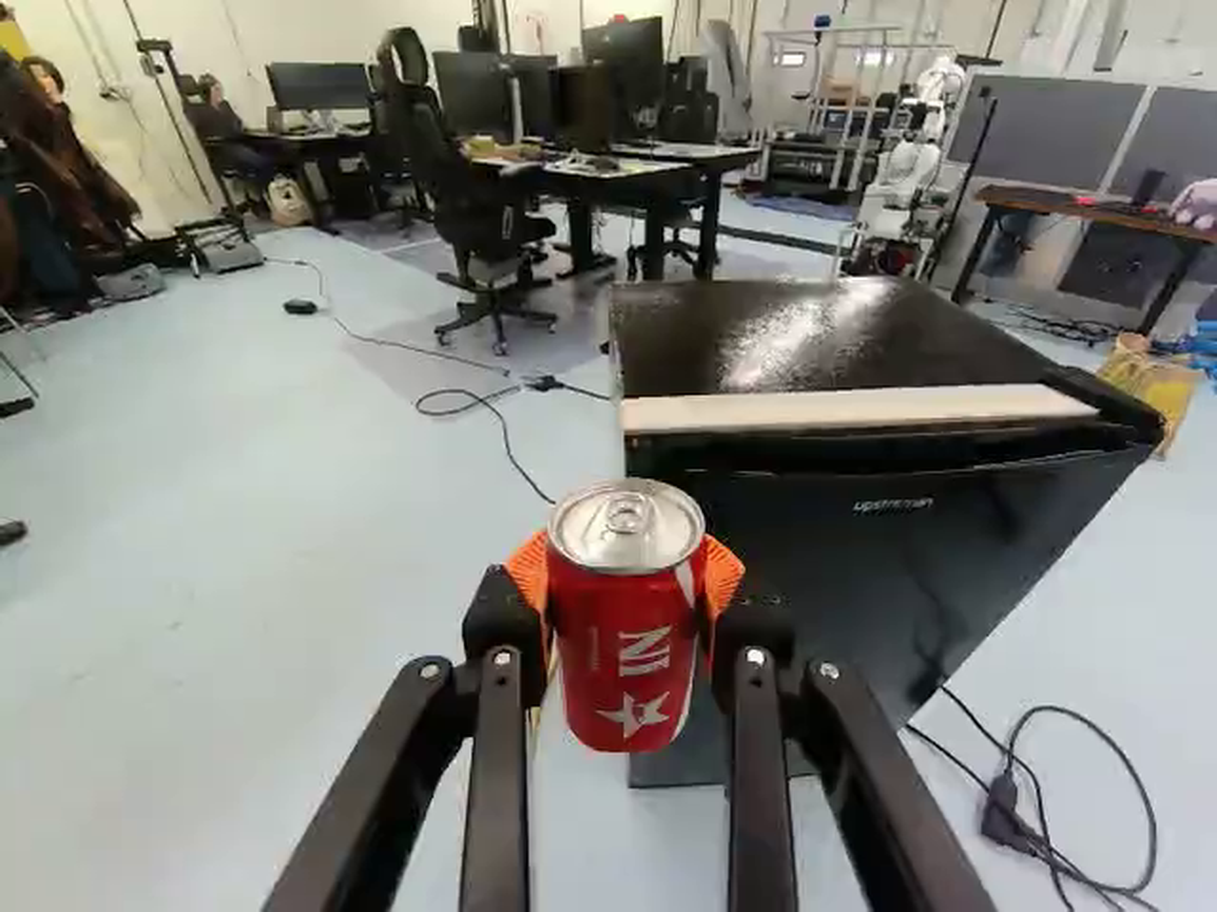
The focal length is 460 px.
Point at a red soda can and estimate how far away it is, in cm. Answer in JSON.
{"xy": [626, 656], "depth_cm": 16.3}
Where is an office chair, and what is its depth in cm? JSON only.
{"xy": [485, 228], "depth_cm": 192.2}
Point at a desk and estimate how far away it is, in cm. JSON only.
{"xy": [656, 187], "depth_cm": 166.8}
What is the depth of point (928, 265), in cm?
284.2
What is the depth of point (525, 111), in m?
2.391
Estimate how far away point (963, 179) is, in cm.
263.9
